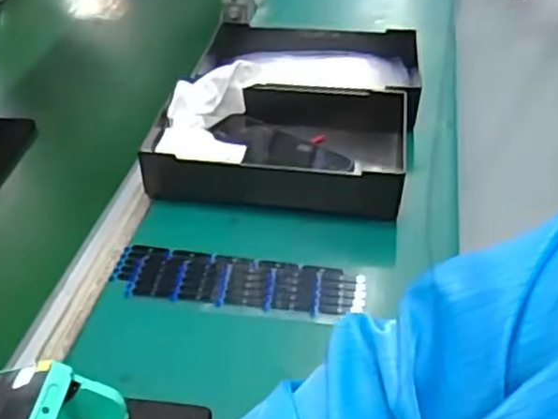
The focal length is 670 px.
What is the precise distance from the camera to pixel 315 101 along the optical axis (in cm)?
76.5

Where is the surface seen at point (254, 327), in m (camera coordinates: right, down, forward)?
(-0.021, 0.095, 0.535)

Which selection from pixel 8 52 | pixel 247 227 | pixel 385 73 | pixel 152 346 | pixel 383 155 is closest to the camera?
pixel 152 346

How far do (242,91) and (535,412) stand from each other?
0.564m

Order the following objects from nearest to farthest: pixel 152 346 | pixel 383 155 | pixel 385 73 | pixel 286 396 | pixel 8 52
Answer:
1. pixel 286 396
2. pixel 152 346
3. pixel 383 155
4. pixel 385 73
5. pixel 8 52

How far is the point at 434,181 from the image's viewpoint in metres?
0.749

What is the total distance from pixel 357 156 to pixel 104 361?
0.353m

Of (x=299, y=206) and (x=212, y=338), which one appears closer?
(x=212, y=338)

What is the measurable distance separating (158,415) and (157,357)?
0.059 meters

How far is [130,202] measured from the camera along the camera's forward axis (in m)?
0.670

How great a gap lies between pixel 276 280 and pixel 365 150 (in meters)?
0.218

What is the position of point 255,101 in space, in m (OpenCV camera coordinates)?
(-0.028, -0.120, 0.760)

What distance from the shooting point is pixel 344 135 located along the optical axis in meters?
0.758

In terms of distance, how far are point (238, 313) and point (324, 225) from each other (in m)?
0.147

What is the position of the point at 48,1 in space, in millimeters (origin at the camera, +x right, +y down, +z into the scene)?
(-426, -380, 1236)

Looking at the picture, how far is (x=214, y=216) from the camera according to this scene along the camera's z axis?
0.644 metres

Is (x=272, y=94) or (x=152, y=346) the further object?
(x=272, y=94)

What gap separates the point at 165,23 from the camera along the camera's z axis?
138.5 centimetres

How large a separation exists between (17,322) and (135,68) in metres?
0.799

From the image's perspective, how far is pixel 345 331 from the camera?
0.358 meters

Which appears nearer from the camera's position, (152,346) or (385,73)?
(152,346)

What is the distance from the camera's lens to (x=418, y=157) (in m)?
0.755

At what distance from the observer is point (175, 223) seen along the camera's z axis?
0.637 metres
